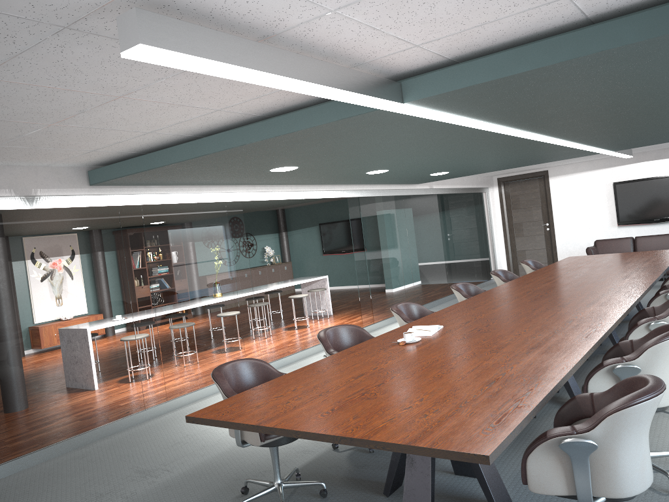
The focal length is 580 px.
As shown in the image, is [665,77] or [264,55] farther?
[665,77]

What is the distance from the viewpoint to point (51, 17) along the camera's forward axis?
181cm

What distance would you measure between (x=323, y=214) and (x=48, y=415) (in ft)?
35.4

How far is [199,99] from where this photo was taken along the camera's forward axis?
301cm

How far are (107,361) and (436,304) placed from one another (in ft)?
20.0

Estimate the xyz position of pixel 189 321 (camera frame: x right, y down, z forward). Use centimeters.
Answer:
(-138, 67, 551)

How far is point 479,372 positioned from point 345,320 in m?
6.74

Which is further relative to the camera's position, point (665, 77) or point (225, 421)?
point (665, 77)

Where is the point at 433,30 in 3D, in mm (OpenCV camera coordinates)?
(406, -905, 2377)

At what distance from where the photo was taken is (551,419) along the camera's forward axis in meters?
3.89

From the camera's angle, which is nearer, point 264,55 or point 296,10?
point 296,10

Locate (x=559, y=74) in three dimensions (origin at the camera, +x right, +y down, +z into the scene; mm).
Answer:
(1064, -835, 2739)

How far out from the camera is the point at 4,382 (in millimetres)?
4131

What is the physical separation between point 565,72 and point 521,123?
1.47m

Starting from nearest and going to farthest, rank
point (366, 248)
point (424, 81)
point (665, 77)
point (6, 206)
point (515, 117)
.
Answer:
point (424, 81) → point (665, 77) → point (515, 117) → point (6, 206) → point (366, 248)

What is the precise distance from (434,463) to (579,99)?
2.28m

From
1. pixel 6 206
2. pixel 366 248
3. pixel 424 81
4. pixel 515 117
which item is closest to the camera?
pixel 424 81

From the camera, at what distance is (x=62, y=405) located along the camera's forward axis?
4.45 m

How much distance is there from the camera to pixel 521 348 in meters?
3.01

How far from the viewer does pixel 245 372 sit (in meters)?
3.32

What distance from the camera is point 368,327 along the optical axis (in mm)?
7971

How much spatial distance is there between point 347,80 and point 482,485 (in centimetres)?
198

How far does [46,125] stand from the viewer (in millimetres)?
3177
